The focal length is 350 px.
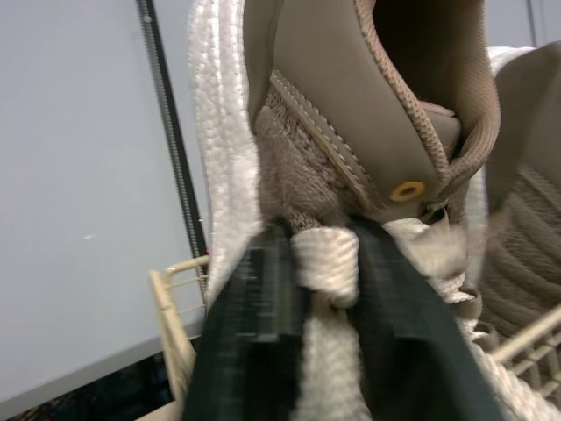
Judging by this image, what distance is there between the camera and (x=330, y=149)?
2.92 inches

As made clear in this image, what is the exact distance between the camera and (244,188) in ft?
0.378

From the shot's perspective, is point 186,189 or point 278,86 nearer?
point 278,86

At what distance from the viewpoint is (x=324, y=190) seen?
77 mm

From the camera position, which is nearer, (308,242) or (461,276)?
(308,242)

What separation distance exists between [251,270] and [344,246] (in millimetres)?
20

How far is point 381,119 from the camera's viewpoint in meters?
0.071

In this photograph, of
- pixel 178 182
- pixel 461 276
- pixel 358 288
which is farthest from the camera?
pixel 178 182

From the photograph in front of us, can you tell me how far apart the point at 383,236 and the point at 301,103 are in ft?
0.113

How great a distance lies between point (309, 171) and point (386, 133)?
0.018 metres

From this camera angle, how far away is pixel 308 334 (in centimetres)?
6.9

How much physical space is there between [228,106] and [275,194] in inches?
2.06

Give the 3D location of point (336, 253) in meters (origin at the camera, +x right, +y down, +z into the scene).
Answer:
(0.011, 0.009, 0.069)

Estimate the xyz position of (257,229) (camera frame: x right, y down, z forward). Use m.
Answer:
(-0.008, 0.006, 0.104)

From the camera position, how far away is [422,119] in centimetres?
7.1

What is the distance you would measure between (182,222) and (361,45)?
2.046 ft

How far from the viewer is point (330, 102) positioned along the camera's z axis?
2.89 inches

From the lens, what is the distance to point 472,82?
0.093m

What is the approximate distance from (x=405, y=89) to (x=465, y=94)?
33mm

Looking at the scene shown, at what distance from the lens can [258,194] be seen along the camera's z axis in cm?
10.7

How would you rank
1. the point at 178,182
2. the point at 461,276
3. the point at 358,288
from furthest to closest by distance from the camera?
the point at 178,182, the point at 461,276, the point at 358,288

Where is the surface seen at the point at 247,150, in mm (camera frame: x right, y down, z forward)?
(-12, -20, 117)
